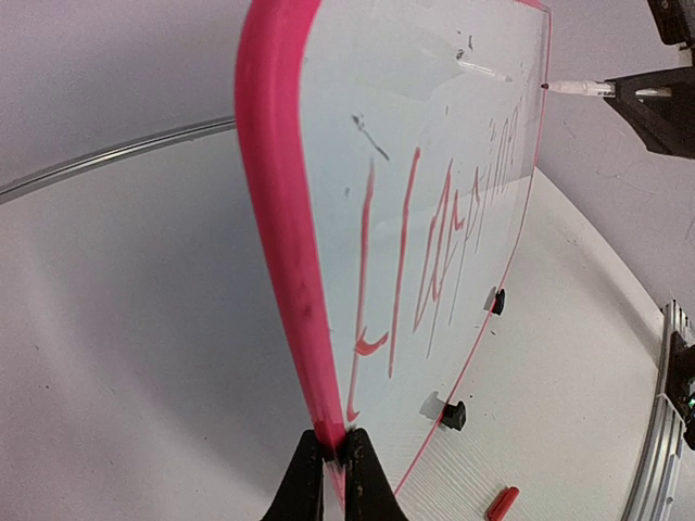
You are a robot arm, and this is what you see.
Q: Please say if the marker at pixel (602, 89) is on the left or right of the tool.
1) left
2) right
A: 2) right
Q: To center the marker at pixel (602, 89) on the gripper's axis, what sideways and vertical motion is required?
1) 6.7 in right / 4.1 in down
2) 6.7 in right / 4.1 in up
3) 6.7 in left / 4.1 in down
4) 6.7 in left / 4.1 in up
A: 2) 6.7 in right / 4.1 in up
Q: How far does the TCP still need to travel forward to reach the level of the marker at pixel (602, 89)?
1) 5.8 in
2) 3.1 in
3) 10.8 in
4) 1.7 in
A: 1) 5.8 in
